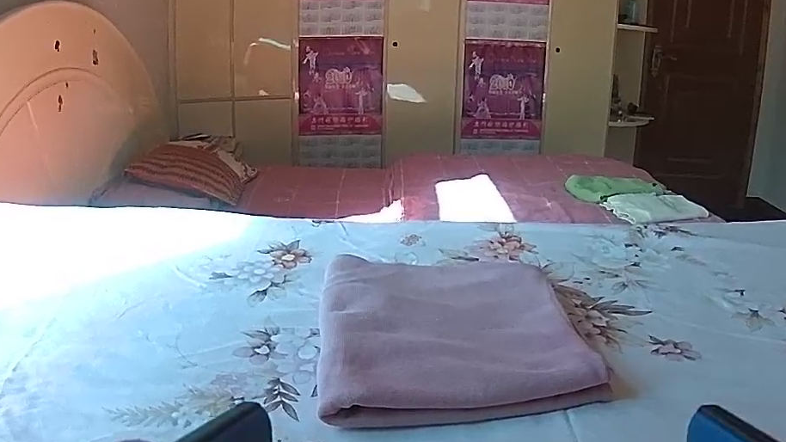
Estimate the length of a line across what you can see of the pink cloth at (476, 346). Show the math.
Real size ≈ 24.4 cm
Edges: (320, 341), (599, 351)
Size in pixels = sqrt((599 - 320)^2 + (351 - 341)^2) = 279 px
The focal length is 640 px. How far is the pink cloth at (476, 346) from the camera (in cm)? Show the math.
Distance from the camera = focal length * real size / size in pixels = 640 * 24.4 / 279 = 56.0 cm
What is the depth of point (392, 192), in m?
2.08
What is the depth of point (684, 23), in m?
3.39
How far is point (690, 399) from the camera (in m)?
0.55
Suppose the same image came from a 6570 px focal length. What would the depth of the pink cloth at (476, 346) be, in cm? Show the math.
Distance from the camera = focal length * real size / size in pixels = 6570 * 24.4 / 279 = 574.6 cm
